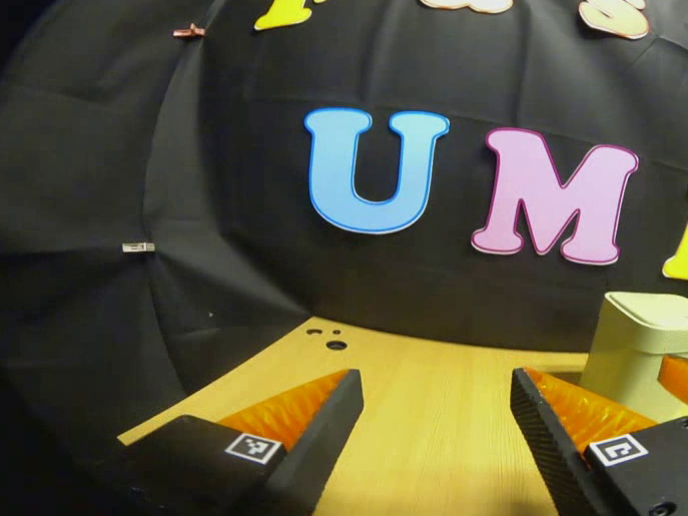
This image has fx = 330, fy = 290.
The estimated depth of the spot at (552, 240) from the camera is 59.3 centimetres.
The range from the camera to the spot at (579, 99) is 48.6 centimetres.
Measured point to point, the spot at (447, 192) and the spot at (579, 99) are 39.9 centimetres apart.
